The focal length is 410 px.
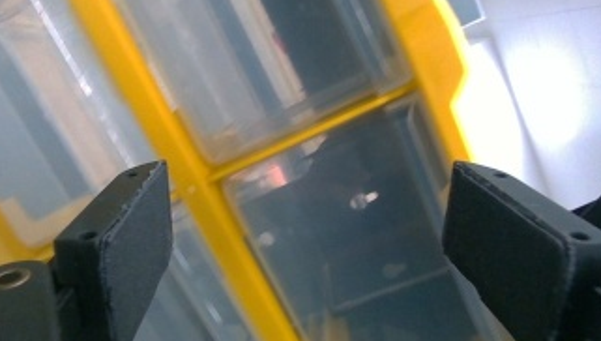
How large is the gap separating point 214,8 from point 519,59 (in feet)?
7.43

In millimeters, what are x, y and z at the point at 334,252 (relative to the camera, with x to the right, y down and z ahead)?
(13, 33, 166)

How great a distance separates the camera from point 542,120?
213.6 cm

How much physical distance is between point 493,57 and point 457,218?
2238 millimetres

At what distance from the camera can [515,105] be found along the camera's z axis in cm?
212.4

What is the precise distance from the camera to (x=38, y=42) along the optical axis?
14.3 cm

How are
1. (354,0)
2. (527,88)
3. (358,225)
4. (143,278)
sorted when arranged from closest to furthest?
(143,278) < (354,0) < (358,225) < (527,88)

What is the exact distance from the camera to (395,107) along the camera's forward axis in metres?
0.14

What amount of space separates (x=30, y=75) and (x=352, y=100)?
0.405 feet

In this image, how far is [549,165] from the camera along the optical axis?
219.0 centimetres

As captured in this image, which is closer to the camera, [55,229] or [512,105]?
[55,229]

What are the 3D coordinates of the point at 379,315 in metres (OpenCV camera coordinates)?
(0.032, 0.060, 0.173)

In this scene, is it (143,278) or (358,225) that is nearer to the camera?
(143,278)

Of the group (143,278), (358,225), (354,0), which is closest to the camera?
(143,278)

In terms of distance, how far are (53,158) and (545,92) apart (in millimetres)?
2371

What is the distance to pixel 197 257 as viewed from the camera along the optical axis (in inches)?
6.38

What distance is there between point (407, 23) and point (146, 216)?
0.316ft

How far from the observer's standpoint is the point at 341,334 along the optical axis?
0.18 meters

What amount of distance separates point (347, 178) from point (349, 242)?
0.03 metres

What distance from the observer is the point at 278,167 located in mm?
155

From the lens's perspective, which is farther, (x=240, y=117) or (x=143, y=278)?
(x=240, y=117)

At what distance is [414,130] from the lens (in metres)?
0.14

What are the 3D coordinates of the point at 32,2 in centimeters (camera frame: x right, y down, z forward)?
(-9.7, -6.1, 13.8)
